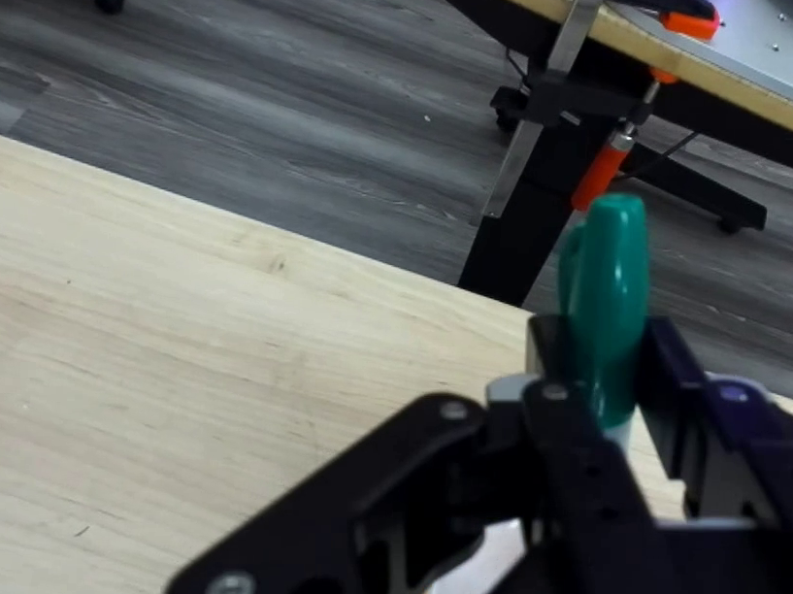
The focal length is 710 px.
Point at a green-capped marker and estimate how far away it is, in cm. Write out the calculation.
Position in the image: (602, 269)
Endpoints: (567, 318), (644, 321)
Span in the image = √((644 - 567)² + (321 - 318)²) = 77 px
Real span ≈ 1.7 cm
Depth = focal length · real span / span in the image = 710 · 1.7 / 77 = 15.7 cm
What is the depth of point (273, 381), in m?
0.28
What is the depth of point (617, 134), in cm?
54.3
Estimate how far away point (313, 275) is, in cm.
31.1
